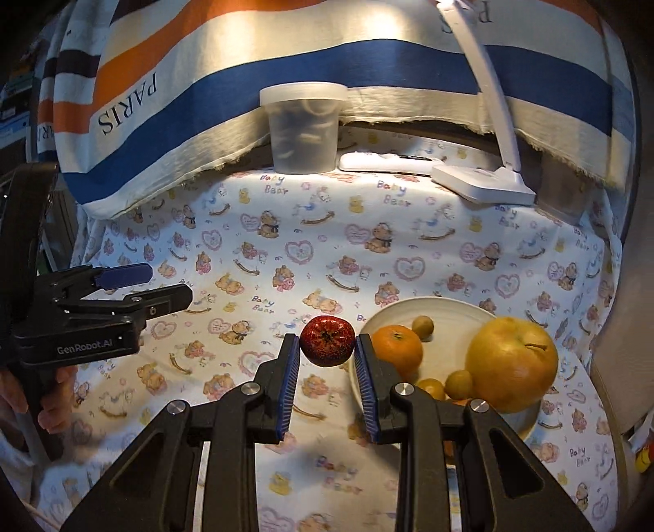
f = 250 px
Compare the depth of the spot at pixel column 133, row 386 and the plate at pixel column 442, row 305. Which is farther? Answer in a sentence.
That's the plate at pixel column 442, row 305.
Quick check: how far is the small red fruit at pixel column 327, row 341 from the yellow apple at pixel column 512, row 364? Answer in a sentence.
My estimate is 5.3 inches.
How far from the camera would you say the yellow apple at pixel column 512, row 364 is? Answer in a sentence.
The camera is 5.3 inches from the yellow apple at pixel column 512, row 364.
Length of the straight line joining the spot at pixel column 515, row 400 and the plate at pixel column 442, row 305? Tell me briefly.
Approximately 5.9 inches.
what is distance of the small red fruit at pixel column 327, row 341 to the camera
Tell me briefly.
Estimated at 4.7 inches.
Could you tell me how far apart the spot at pixel column 284, row 315 and the spot at pixel column 413, row 147 really are? Answer in a sentence.
It comes to 11.2 inches.
What's the z-distance of the spot at pixel column 284, row 315 from the camera? Tell me briefly.
11.2 inches or so.
